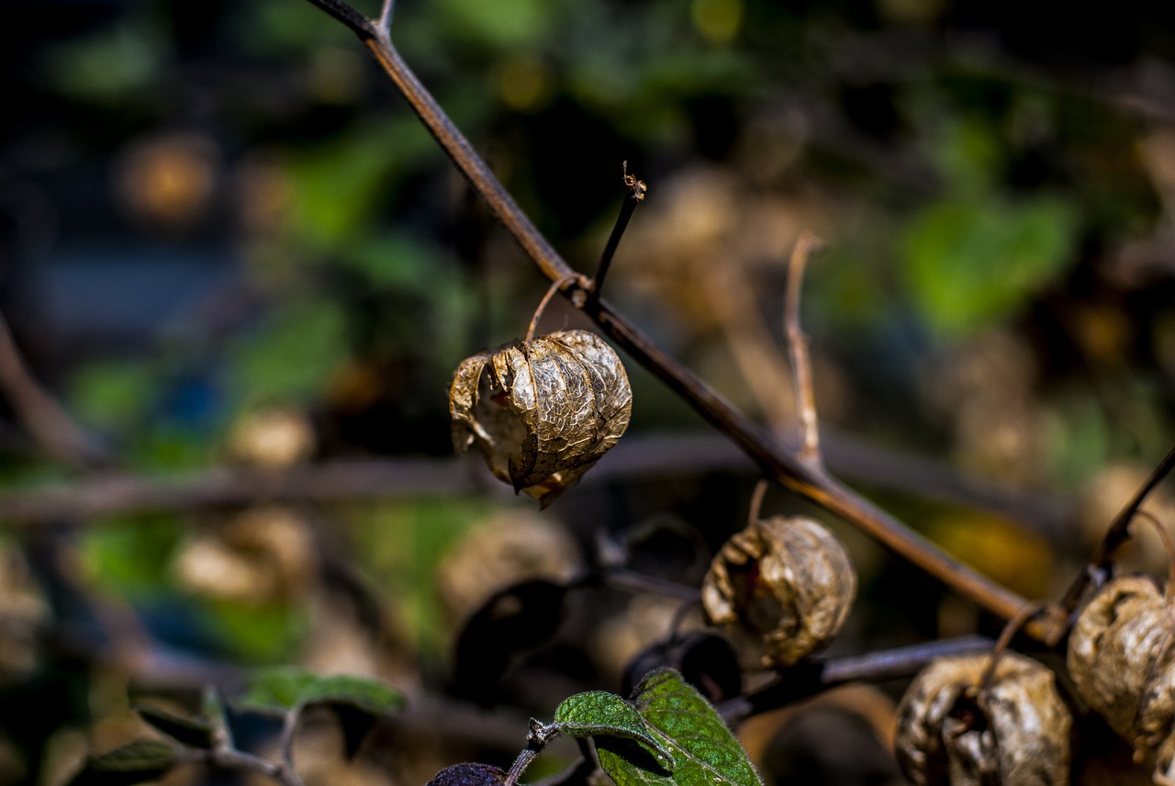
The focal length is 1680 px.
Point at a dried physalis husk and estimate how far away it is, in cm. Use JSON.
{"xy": [541, 410], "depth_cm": 18.8}
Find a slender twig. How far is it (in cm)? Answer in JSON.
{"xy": [847, 673], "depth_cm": 21.6}
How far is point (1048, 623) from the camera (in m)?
0.221
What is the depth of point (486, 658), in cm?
23.8
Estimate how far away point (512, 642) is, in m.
0.238
